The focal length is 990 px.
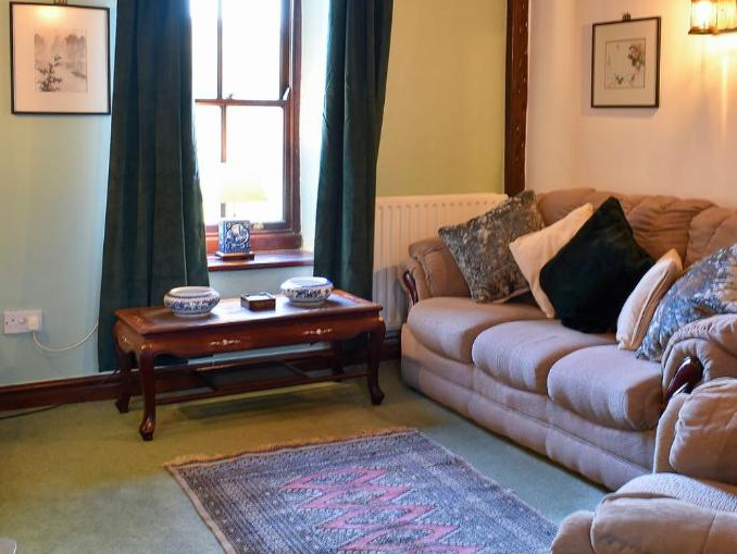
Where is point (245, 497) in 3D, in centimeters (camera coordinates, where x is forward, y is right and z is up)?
(357, -44, -79)

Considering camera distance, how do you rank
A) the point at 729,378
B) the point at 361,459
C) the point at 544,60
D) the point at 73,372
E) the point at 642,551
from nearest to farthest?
1. the point at 642,551
2. the point at 729,378
3. the point at 361,459
4. the point at 73,372
5. the point at 544,60

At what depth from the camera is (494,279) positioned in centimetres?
478

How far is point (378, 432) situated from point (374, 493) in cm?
69

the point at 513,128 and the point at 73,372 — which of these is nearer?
the point at 73,372

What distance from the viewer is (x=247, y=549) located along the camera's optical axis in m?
3.16

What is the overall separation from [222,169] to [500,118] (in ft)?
5.88

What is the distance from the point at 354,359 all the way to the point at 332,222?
2.50ft

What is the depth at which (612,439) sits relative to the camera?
361cm

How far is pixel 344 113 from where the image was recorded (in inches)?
198

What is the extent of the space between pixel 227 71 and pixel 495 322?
192 centimetres

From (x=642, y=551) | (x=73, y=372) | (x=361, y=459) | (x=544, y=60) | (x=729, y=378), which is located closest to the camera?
(x=642, y=551)

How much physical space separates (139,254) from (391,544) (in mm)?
2030

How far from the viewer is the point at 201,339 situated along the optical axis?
419 cm

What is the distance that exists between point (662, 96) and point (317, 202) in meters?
1.79

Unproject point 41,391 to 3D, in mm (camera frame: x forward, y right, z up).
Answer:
(4595, -1532, -535)

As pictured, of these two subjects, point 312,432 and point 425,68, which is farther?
point 425,68

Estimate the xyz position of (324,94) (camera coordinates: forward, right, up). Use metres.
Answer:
(5.05, -0.23, 0.94)

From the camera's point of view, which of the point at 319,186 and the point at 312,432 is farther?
the point at 319,186

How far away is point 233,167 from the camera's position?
4830 mm

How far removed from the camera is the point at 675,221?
4.42 meters

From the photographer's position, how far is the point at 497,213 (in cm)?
491

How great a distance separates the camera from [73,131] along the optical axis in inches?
179
